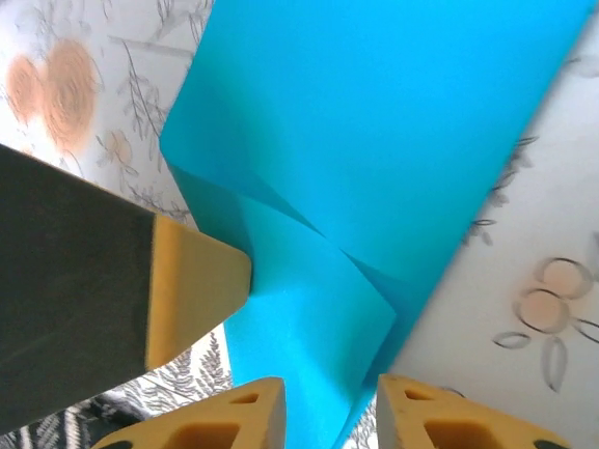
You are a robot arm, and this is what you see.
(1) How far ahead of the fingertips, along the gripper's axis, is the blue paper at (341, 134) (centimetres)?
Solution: Around 3.8 cm to go.
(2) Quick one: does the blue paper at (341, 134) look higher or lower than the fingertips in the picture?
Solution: The blue paper at (341, 134) is higher in the picture.
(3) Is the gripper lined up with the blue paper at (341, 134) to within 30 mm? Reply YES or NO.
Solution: NO.
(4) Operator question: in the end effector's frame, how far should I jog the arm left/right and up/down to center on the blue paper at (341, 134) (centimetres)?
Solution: You'd move 0.2 cm to the right and 5.2 cm up.
